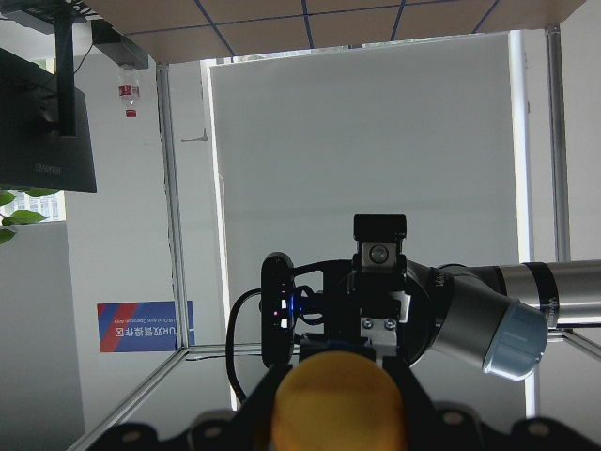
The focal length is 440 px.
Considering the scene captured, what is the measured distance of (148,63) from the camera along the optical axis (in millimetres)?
1444

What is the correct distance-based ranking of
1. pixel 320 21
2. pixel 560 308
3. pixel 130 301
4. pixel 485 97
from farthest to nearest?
pixel 130 301 → pixel 485 97 → pixel 320 21 → pixel 560 308

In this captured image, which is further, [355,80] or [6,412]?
[6,412]

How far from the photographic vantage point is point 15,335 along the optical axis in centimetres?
273.9

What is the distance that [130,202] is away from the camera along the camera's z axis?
2559 mm

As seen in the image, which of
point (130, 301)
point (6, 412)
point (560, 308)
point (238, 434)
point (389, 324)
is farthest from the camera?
point (6, 412)

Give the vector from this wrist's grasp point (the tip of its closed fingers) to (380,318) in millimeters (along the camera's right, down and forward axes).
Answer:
(35, -3, 99)

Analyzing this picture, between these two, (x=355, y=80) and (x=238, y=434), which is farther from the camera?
(x=355, y=80)

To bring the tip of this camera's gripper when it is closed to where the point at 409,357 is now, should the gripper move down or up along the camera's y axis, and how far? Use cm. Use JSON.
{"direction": "down", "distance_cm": 3.3}

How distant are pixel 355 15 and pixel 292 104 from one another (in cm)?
142.6

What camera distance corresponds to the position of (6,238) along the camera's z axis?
8.795ft

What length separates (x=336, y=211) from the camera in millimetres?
2546

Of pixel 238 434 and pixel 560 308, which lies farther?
pixel 560 308

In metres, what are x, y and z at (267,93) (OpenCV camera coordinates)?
(-0.205, -0.767, 2.537)

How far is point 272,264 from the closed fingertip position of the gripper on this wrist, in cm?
18.3

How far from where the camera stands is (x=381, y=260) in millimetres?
266

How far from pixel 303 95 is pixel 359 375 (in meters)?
2.52

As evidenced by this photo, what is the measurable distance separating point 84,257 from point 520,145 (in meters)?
2.59

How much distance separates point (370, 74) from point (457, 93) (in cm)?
49.7

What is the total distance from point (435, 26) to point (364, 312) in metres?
1.19

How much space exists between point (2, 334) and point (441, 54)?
315.2 cm

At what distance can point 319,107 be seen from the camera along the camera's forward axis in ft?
8.25

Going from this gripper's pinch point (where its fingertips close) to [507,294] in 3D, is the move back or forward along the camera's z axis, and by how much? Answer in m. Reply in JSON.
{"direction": "forward", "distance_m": 0.345}

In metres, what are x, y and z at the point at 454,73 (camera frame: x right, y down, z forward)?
(0.843, -0.845, 2.430)

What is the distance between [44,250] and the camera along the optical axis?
8.827 feet

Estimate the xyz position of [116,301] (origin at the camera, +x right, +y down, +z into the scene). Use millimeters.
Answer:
(-1106, 450, 2603)

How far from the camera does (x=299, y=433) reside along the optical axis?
0.12 meters
